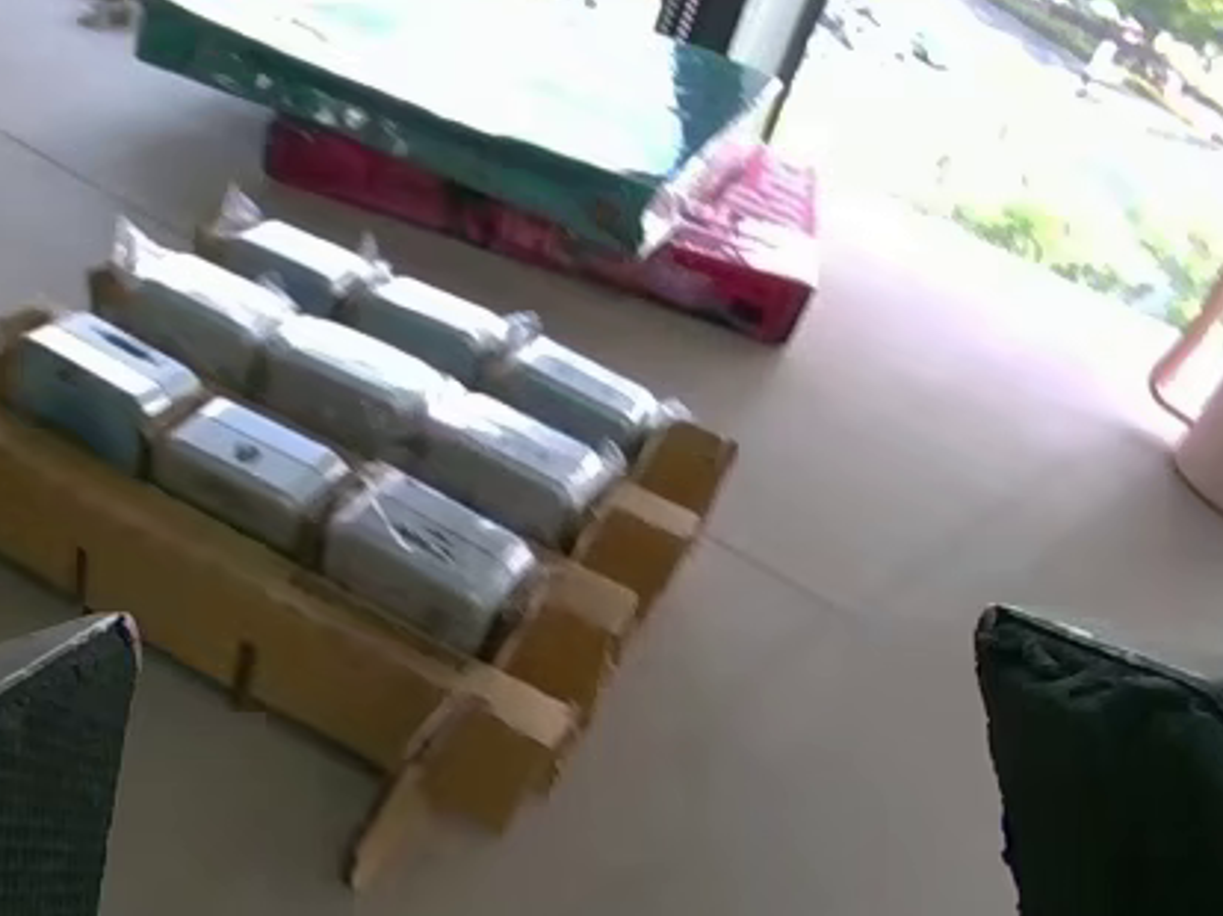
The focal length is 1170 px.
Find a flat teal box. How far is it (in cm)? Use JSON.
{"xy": [456, 57], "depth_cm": 48.4}
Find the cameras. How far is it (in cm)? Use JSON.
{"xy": [355, 397], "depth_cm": 29.1}
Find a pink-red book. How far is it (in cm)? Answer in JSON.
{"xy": [763, 252], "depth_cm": 47.1}
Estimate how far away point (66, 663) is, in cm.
8.6
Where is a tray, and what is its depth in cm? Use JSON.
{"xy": [175, 583], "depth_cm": 26.2}
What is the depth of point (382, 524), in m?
0.261
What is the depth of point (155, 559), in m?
0.261
